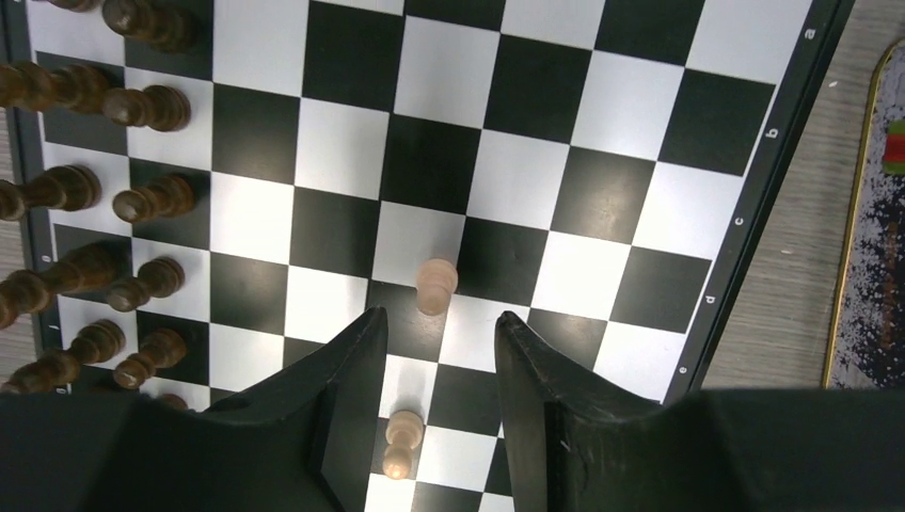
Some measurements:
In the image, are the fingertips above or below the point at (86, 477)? above
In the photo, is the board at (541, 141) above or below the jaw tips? above
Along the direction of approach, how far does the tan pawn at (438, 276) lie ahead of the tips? 0.021 m
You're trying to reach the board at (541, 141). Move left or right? right
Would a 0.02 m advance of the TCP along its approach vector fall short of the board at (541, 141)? yes
